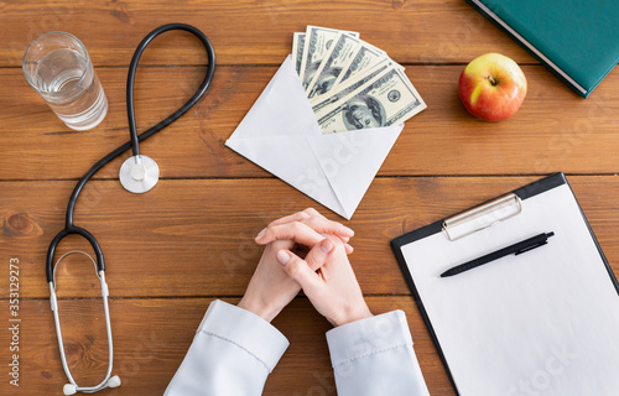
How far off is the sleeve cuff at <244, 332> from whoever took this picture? 72.4 centimeters
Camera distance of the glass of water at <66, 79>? 80.1 centimeters
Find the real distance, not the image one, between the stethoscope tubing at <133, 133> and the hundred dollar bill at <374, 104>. 29.0 centimeters
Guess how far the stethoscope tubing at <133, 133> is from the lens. 79.1 centimeters
